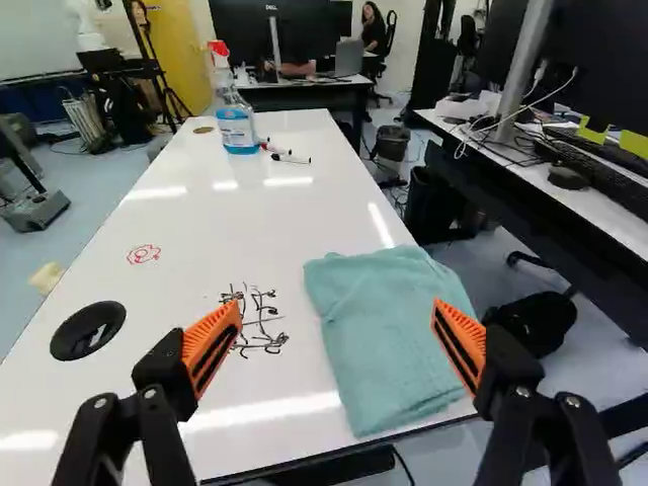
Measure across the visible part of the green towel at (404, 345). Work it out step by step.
Actual size ≈ 20.9 cm
Edge pixels: (375, 253), (426, 415)
Apparent size = √((426 − 375)² + (415 − 253)²) = 170 px
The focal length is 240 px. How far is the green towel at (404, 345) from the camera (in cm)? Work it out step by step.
Depth = focal length × actual size / apparent size = 240 × 20.9 / 170 = 29.5 cm
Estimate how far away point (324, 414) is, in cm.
24.2
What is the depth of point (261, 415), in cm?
24.2
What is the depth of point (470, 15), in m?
3.795
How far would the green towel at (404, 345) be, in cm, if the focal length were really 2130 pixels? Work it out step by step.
Depth = focal length × actual size / apparent size = 2130 × 20.9 / 170 = 261.9 cm
